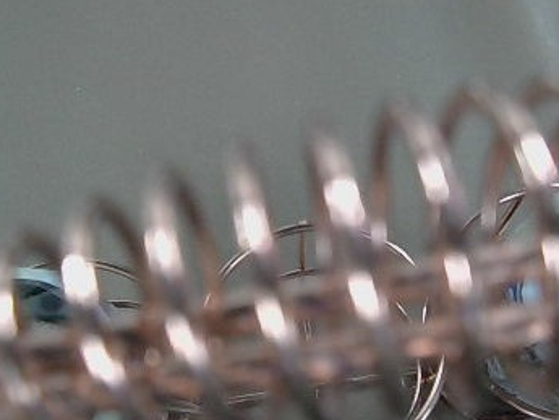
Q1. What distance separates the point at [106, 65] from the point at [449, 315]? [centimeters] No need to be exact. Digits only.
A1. 31

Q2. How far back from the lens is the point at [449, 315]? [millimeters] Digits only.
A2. 188

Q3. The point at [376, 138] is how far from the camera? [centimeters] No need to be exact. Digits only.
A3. 41

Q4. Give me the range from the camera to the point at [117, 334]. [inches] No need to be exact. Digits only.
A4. 7

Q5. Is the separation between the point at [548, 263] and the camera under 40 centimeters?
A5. yes

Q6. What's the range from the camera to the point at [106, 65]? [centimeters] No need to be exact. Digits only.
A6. 44

